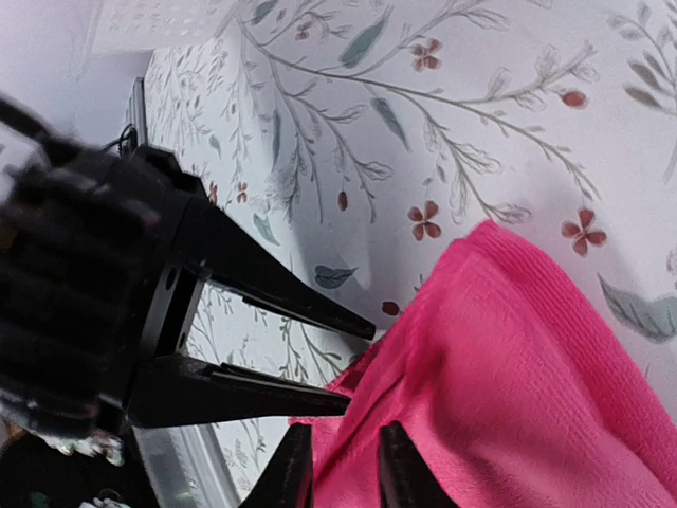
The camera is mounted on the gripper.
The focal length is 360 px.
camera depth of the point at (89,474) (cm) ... 69.5
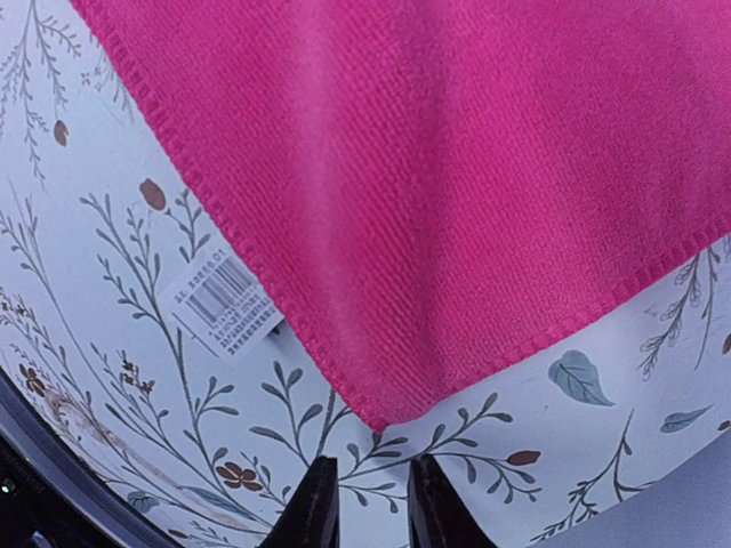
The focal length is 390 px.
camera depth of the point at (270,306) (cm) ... 9.3
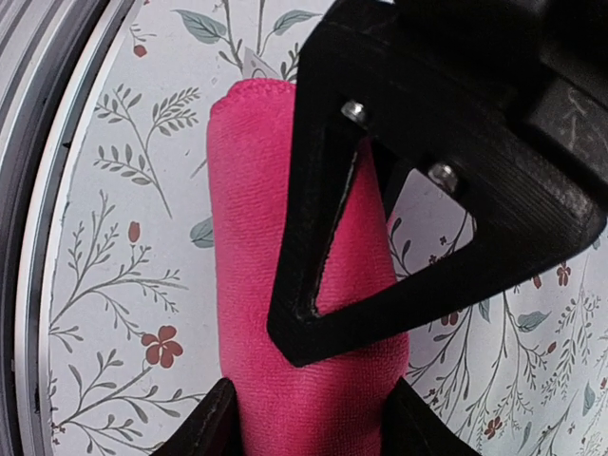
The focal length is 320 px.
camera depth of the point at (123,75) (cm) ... 12.5
